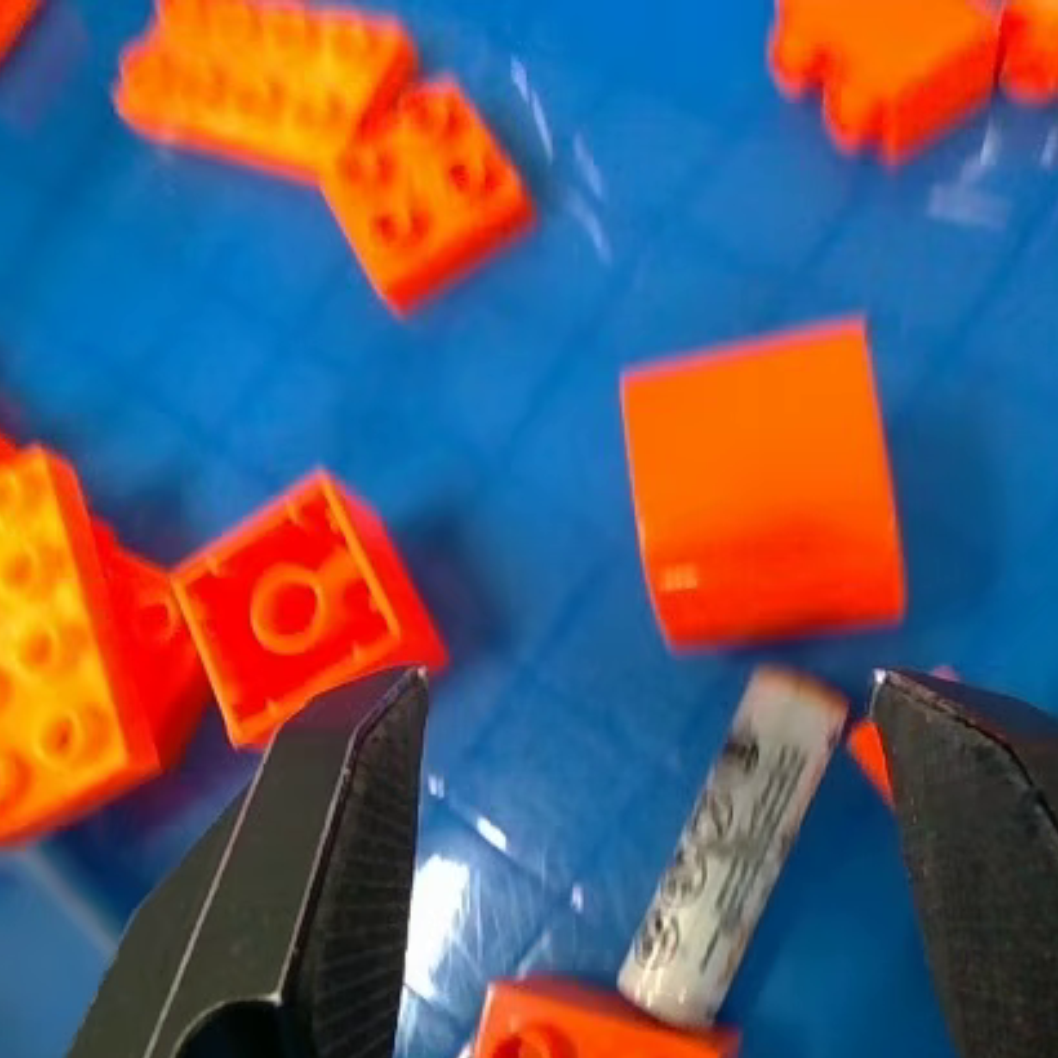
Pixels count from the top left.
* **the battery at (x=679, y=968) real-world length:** 4.8 cm
